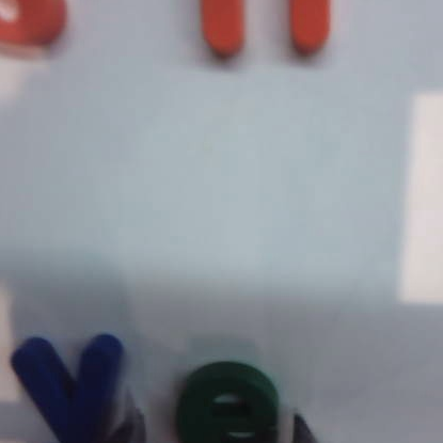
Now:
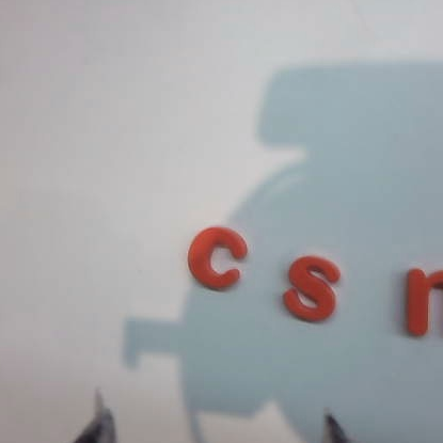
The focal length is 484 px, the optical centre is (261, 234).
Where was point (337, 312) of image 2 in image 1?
[75, 27]
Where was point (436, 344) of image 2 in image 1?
[267, 73]
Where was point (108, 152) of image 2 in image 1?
out of view
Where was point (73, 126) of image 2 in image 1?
out of view
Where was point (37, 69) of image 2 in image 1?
out of view
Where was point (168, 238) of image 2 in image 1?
out of view
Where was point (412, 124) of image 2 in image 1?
out of view
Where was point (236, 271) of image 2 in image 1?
out of view
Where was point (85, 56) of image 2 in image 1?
out of view
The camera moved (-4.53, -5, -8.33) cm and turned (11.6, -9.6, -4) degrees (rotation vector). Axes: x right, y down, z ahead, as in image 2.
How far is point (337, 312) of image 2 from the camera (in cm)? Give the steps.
In image 1: (75, 27)
Lens distortion: small
Corrected for the turn = (75, 27) rotated by (-11.6, 9.6, 4) degrees = (182, 133)
Parallax in y = 133 - 312 = -179 px
Pixels from centre = 133 - 234 = -101 px
Depth = (focal length * move down - pixels from centre * move ahead) / parallax = (484 * (-5) - (-101) * (-8.33)) / (-179) = (-2420 - 841.33) / (-179) = -3261.33 / (-179) = 18.2 cm
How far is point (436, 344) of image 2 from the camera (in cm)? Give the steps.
In image 1: (267, 73)
Lens distortion: small
Corrected for the turn = (267, 73) rotated by (-11.6, 9.6, 4) degrees = (355, 178)
Parallax in y = 178 - 344 = -166 px
Pixels from centre = 178 - 234 = -56 px
Depth = (focal length * move down - pixels from centre * move ahead) / parallax = (484 * (-5) - (-56) * (-8.33)) / (-166) = (-2420 - 466.48) / (-166) = -2886.48 / (-166) = 17.4 cm
